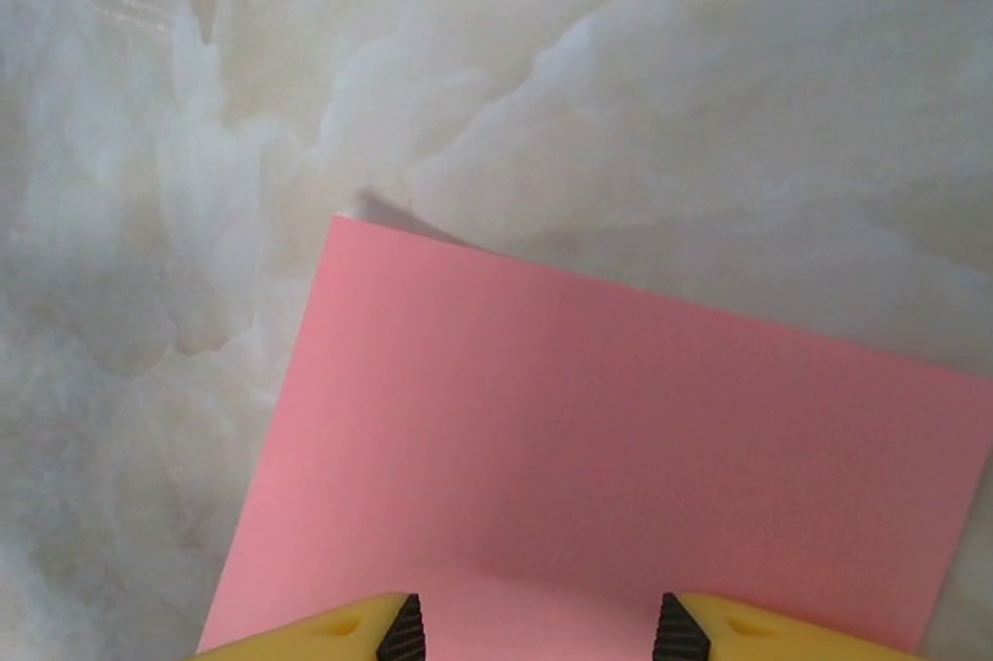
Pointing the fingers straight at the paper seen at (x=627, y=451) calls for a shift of 0.011 metres to the right and 0.023 metres up.
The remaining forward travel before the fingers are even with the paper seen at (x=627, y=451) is 0.010 metres.
